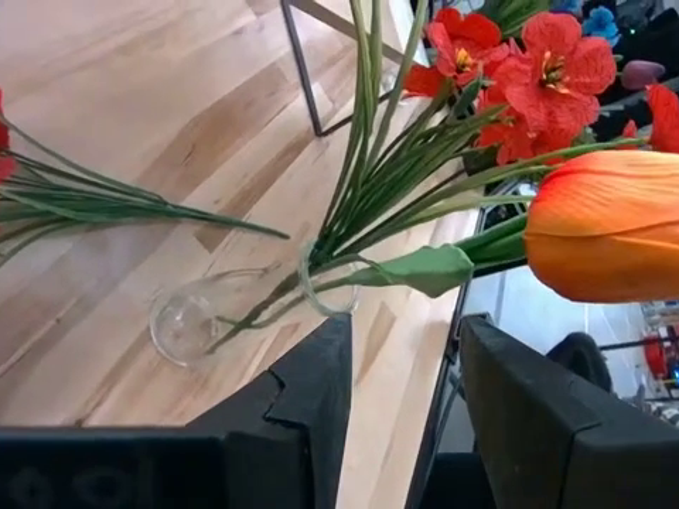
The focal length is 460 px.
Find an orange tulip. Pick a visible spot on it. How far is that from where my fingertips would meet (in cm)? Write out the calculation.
Where the fingertips would meet: pixel (411, 338), depth ≈ 11.0 cm
Orange tulip: pixel (650, 226), depth ≈ 7.9 cm
Forward = object depth - fingertip depth = 7.9 - 11.0 = -3.1 cm
Right of the fingertips ≈ 3.9 cm
Down from the fingertips ≈ -2.5 cm
Distance = √(forward² + right² + down²) = √((-3.1)² + 3.9² + (-2.5)²) = 5.6 cm
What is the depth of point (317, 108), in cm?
52.8
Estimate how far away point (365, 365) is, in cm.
47.6
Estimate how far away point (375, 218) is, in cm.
22.7
